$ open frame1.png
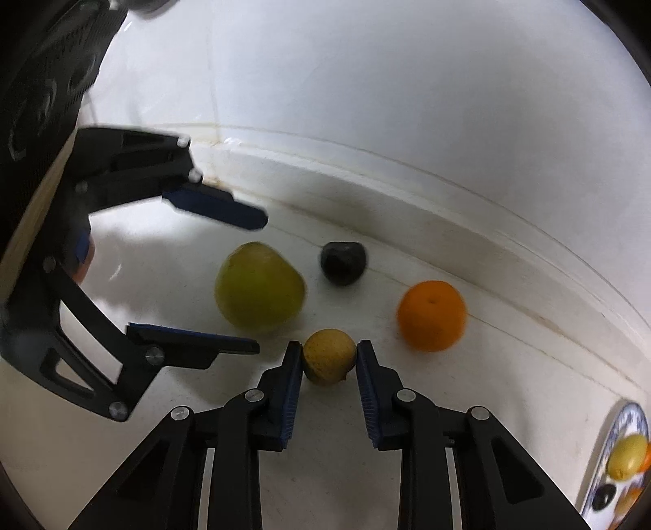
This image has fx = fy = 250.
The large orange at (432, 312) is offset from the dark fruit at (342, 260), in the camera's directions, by 4.4 centimetres right, 2.7 centimetres down and 3.0 centimetres back.
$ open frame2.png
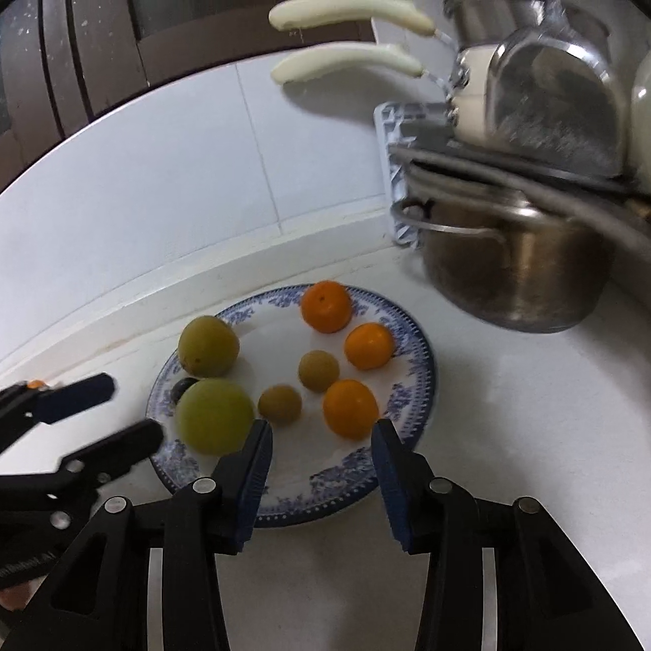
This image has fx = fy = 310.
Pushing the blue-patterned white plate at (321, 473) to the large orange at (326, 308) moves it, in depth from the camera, farther
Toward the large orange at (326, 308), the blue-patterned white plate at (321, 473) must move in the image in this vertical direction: up.
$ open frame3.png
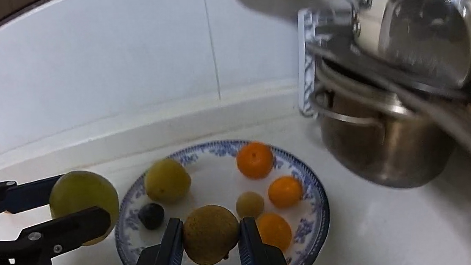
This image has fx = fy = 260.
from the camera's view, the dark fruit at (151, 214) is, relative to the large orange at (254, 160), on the left.
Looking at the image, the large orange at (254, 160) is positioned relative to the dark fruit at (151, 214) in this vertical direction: up.
